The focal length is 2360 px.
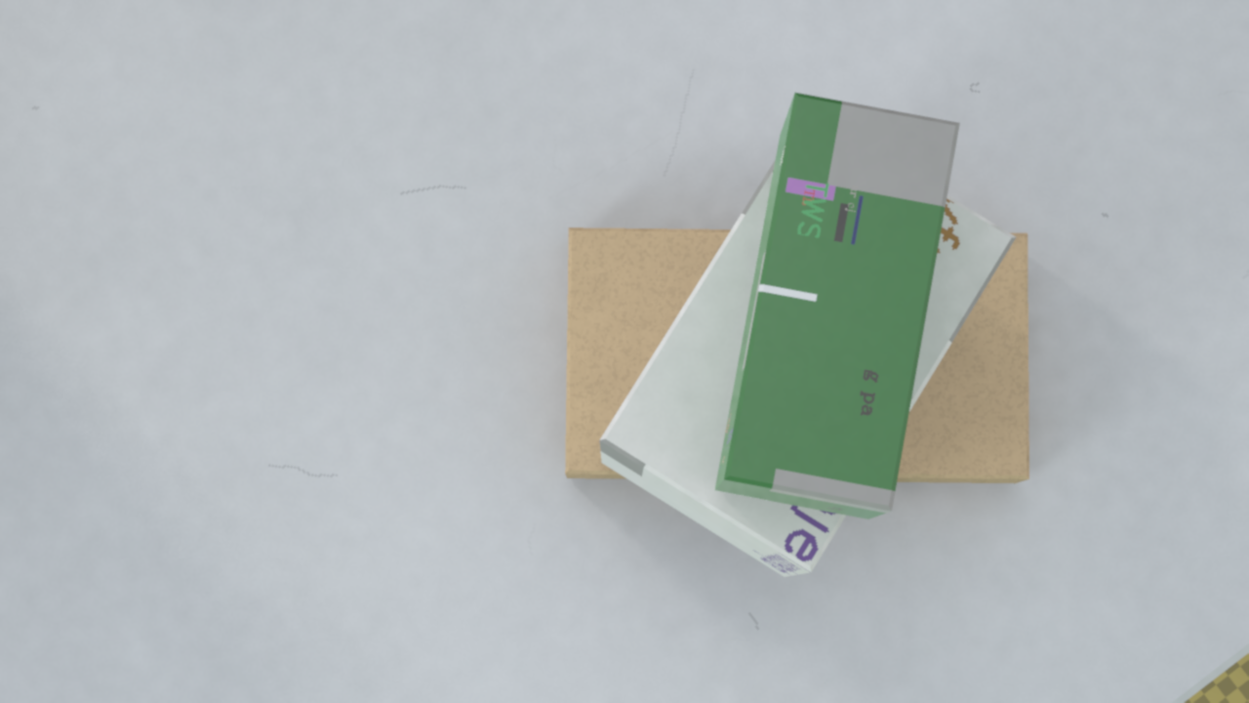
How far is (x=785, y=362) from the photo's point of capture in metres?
0.410

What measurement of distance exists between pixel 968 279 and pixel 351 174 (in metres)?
0.163

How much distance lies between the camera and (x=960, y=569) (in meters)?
0.539

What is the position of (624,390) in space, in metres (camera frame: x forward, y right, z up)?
(0.523, 0.000, -0.009)

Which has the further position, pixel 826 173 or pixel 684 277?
pixel 684 277

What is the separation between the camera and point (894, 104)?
1.805ft

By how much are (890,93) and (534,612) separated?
14.6 cm

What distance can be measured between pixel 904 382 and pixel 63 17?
0.244 m

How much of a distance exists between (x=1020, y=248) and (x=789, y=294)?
0.428 ft

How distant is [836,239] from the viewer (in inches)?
16.22

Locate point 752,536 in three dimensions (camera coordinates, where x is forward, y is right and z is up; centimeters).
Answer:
(44.9, 2.4, -3.5)

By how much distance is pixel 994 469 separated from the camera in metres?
0.521

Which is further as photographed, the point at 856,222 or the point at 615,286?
the point at 615,286

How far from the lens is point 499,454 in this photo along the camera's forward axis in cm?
54.1

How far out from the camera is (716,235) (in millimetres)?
526

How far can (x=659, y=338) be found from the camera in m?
0.524

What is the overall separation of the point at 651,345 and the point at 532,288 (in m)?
0.037

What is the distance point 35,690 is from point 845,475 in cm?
22.1

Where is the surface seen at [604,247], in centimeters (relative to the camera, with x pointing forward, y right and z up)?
(52.6, -0.4, 2.3)

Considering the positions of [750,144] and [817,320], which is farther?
[750,144]

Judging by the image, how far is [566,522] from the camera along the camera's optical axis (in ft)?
1.770
